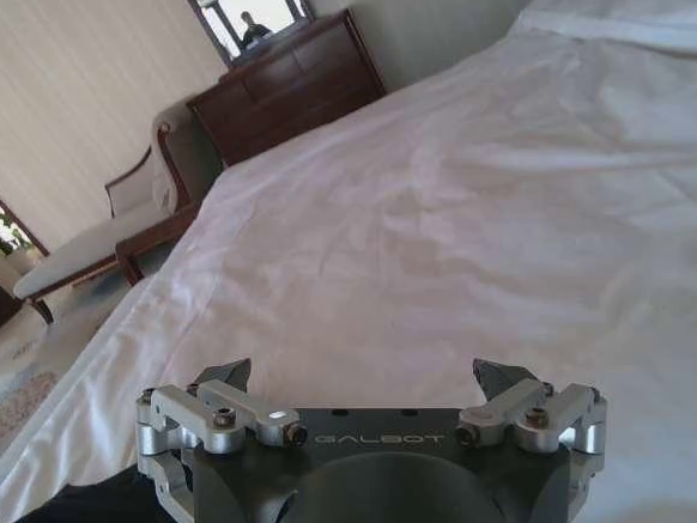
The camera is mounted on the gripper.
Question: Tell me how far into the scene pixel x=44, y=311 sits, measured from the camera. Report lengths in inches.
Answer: About 138.2 inches from the camera.

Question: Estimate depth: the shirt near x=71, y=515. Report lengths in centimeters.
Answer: Roughly 40.2 centimeters.

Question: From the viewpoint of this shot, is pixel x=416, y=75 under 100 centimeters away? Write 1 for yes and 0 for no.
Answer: 0

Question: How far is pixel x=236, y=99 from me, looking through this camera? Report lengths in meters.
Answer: The depth is 2.901 meters.

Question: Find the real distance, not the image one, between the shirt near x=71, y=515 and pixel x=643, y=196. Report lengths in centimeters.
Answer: ~62.8 centimeters

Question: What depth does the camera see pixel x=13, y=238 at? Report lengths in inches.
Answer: I'd estimate 175.6 inches.

